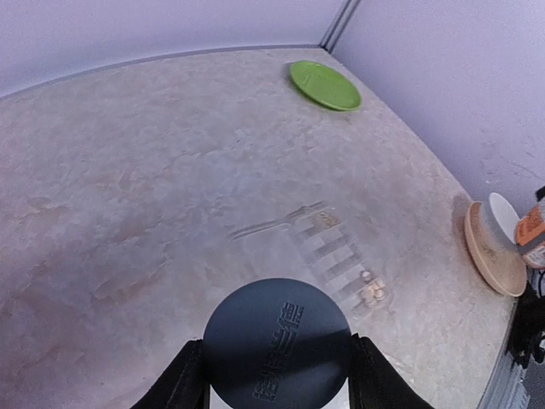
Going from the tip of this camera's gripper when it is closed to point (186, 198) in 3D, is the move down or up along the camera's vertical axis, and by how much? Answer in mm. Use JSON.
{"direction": "up", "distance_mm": 58}

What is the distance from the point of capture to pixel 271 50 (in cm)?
57.1

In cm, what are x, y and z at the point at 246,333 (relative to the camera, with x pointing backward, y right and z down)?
(-9.2, -0.9, 4.2)

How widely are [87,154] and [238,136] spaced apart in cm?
19.2

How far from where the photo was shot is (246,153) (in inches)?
14.78

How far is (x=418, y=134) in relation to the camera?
0.669m

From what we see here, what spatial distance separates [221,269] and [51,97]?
0.328 meters

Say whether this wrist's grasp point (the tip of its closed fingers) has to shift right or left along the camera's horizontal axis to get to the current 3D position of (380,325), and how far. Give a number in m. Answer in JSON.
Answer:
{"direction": "right", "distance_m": 0.118}

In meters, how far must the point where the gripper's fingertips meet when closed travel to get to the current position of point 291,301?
0.020

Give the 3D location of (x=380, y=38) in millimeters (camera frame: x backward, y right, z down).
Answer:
(-639, 266, -413)

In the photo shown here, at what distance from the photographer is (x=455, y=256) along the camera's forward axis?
0.418 meters

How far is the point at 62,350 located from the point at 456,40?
0.812 m

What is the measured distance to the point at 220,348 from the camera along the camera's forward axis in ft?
0.293

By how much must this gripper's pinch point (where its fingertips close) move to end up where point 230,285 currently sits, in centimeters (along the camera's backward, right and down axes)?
(-17.9, -4.1, 2.5)

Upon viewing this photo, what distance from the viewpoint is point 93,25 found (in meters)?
0.333

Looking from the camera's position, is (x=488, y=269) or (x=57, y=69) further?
(x=488, y=269)

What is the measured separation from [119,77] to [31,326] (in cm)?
35.0

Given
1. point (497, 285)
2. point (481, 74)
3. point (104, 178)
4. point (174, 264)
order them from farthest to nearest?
point (481, 74) > point (497, 285) > point (104, 178) > point (174, 264)

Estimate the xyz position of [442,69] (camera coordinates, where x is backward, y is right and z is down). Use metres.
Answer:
(-0.560, 0.382, -0.306)

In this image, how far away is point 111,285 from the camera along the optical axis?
23.1cm

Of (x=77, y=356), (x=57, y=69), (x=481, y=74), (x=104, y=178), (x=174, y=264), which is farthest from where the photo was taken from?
(x=481, y=74)

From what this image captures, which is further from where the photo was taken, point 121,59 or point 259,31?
point 259,31

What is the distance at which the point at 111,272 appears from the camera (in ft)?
0.778

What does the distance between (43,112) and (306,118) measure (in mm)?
389

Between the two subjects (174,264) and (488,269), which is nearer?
(174,264)

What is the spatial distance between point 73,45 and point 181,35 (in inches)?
7.69

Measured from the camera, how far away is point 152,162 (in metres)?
0.318
